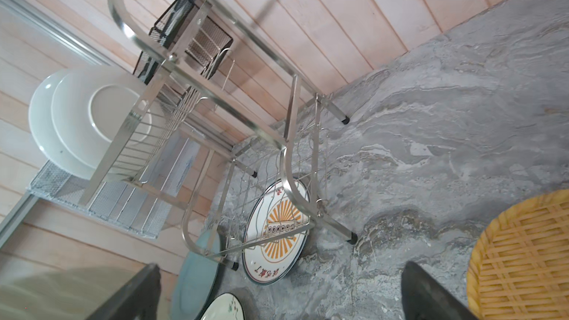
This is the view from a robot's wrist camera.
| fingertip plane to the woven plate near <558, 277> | 0.075 m |
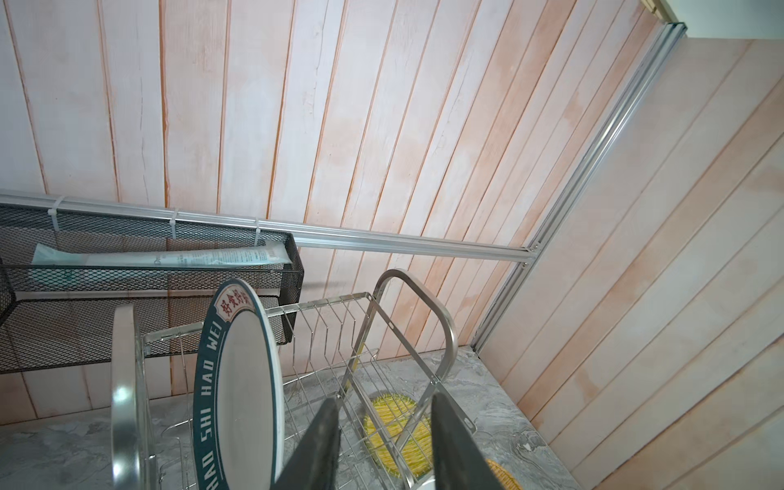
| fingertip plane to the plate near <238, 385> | 0.102 m |
